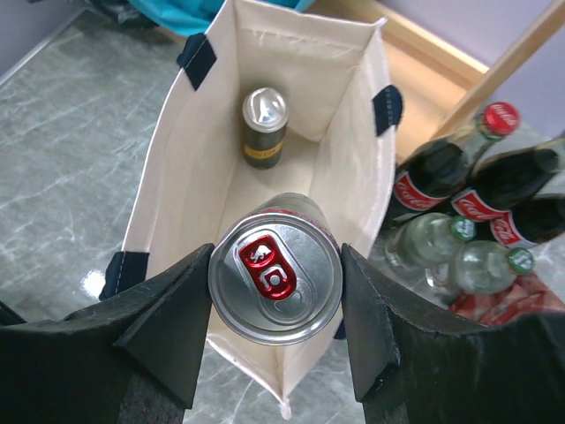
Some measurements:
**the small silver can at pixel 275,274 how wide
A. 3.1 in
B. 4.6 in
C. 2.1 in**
C.

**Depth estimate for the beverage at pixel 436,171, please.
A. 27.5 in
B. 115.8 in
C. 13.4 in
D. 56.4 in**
C.

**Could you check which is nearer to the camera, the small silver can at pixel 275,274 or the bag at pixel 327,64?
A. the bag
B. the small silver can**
B.

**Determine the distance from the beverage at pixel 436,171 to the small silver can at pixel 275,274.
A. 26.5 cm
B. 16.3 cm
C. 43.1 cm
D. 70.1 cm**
A.

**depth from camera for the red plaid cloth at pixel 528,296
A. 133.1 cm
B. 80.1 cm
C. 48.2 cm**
C.

